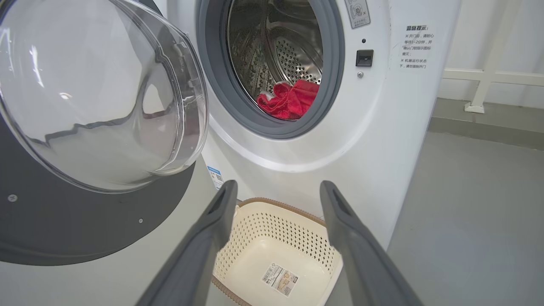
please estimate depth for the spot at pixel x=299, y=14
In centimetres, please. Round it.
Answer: 54
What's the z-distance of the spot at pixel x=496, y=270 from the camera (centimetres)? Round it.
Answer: 41
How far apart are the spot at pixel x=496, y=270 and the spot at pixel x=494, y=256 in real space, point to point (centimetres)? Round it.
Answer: 4
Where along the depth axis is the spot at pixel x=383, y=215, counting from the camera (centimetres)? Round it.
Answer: 37
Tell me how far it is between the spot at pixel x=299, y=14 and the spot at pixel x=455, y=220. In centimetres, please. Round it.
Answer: 67
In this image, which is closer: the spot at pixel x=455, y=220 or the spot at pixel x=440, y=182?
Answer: spot at pixel x=455, y=220
